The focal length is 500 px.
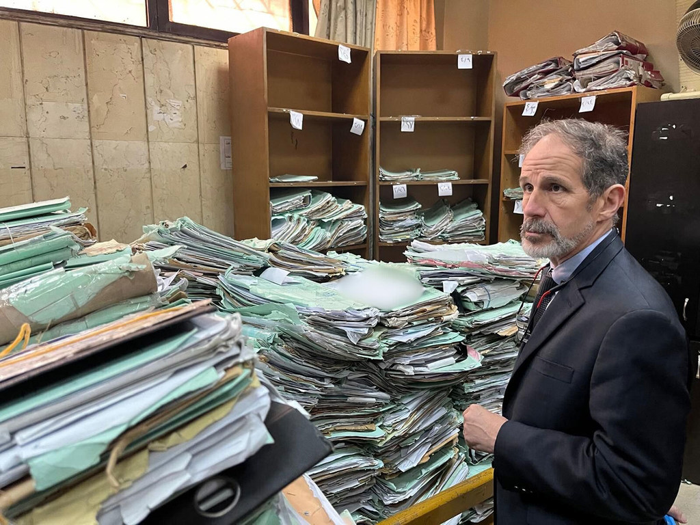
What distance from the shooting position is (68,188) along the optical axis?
2469 mm

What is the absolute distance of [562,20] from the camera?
3475 millimetres

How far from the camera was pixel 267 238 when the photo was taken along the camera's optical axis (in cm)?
276

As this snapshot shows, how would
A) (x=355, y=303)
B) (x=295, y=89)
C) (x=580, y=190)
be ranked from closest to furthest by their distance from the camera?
(x=580, y=190) < (x=355, y=303) < (x=295, y=89)

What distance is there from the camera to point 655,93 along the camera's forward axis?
109 inches

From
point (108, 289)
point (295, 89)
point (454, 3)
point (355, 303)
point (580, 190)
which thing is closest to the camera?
point (108, 289)

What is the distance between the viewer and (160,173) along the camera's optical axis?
2.74m

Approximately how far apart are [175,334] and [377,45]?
3492 millimetres

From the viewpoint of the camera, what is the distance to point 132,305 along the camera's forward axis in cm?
97

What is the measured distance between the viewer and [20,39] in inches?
89.6

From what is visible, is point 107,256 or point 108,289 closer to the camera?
point 108,289

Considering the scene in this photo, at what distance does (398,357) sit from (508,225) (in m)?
2.49

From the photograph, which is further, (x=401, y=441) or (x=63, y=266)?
(x=401, y=441)

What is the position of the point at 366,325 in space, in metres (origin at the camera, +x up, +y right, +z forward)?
(-0.16, 0.04, 1.30)

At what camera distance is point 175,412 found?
1.54ft

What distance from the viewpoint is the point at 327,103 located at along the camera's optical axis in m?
3.36

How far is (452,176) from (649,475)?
9.06ft

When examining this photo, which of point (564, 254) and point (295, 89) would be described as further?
point (295, 89)

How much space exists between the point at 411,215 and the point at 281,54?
4.33 ft

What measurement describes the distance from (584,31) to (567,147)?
9.20ft

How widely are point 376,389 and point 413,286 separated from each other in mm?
347

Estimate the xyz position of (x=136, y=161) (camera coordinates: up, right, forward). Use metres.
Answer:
(0.54, -1.14, 2.66)

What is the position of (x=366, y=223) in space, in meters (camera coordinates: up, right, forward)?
(0.25, 0.10, 3.23)
